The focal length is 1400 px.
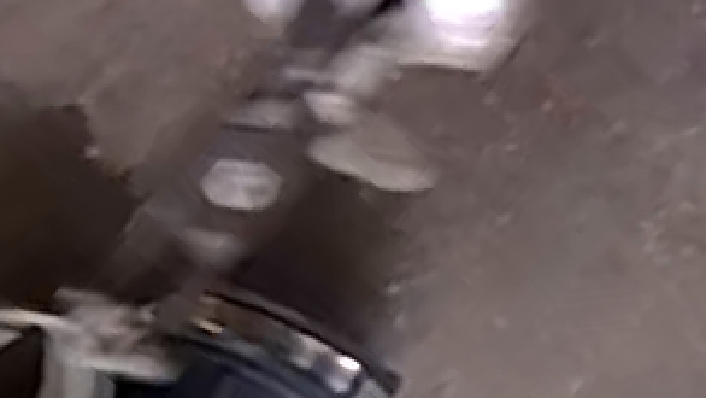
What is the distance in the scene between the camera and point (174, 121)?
62.4cm

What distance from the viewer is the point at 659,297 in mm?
579

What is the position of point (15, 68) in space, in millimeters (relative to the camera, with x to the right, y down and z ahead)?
(-149, -58, 632)

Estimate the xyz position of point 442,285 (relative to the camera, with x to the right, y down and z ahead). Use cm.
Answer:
(3.7, 3.6, 58.9)

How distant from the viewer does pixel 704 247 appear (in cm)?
58.3

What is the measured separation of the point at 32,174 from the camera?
24.23 inches

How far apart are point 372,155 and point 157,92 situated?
26.3 cm

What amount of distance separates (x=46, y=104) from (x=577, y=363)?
25.6 cm

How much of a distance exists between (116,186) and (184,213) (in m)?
0.265

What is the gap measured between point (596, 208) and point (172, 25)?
0.208 metres

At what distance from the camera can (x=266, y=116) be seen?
35.9 centimetres

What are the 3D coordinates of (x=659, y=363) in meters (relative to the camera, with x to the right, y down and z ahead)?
(0.125, 0.067, 0.570)

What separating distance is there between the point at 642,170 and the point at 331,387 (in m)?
0.174

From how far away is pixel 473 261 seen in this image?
1.939 feet

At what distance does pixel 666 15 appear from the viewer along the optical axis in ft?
2.023

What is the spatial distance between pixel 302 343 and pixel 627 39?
0.209m

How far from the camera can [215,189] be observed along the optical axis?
1.184 feet

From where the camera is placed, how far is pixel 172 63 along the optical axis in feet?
2.076
